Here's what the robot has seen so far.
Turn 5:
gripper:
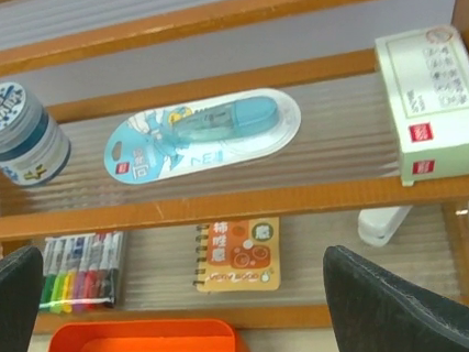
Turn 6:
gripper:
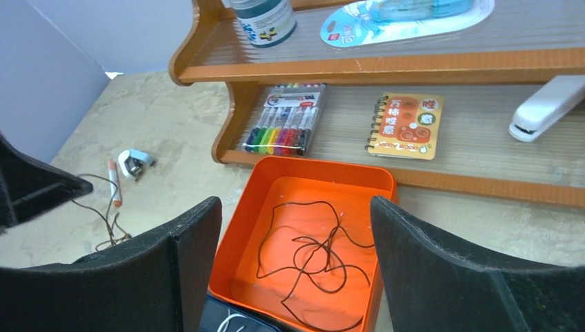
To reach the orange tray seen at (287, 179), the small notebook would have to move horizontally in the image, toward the left.
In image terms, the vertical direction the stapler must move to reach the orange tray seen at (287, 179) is down.
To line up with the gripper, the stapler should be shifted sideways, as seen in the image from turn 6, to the left.
